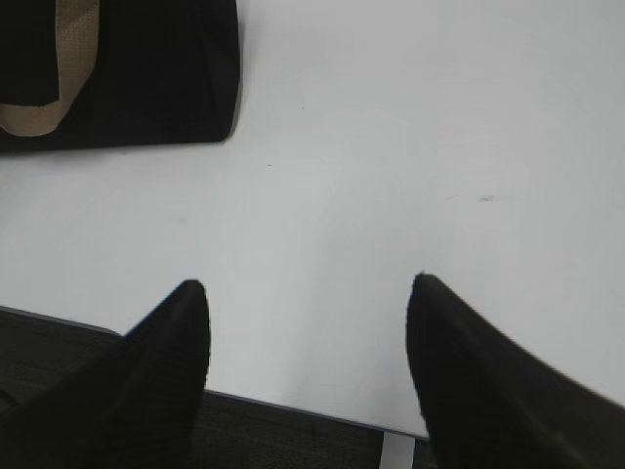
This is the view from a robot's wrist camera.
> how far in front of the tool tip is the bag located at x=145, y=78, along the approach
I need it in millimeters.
275
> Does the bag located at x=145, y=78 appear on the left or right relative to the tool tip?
left
